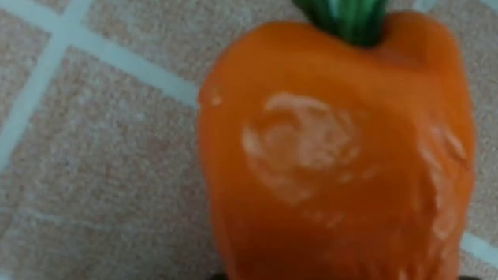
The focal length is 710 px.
Work out which of the glossy orange toy carrot at (336, 196) and point (150, 220) is closer to the camera. Reply in plain English.
Answer: The closer one is the glossy orange toy carrot at (336, 196).
how far point (150, 220) from point (299, 150)
Roughly is fine. Reply in plain English.
Answer: That's roughly 4 centimetres.
From the camera, how far is point (299, 150)? Roughly is fine. Reply in plain English.
Answer: 9 centimetres.
I need the depth offset of point (84, 253) relative to point (275, 201), please. Roughly is fine. Reply in plain English.
Answer: Point (84, 253) is farther by 3 centimetres.
Say the depth of point (181, 6). Roughly is fine. Reply in plain English.
Answer: The camera is 12 centimetres from point (181, 6).
Work out how far point (251, 53) is from the camera's viewpoint. Roughly is fine. Reply in plain English.
Answer: The depth is 9 centimetres.
